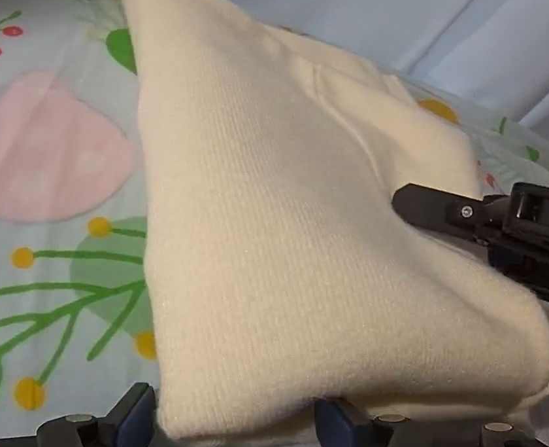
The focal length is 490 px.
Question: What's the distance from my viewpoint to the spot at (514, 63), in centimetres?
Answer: 49.9

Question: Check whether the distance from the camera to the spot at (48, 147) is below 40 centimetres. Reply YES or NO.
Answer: YES

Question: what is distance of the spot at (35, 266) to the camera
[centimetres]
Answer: 16.3

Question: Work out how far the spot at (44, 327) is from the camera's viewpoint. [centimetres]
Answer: 15.1

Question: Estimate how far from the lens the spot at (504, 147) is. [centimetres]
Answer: 47.0

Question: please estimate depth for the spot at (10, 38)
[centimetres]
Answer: 23.3

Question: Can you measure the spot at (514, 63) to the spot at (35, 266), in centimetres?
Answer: 53.7

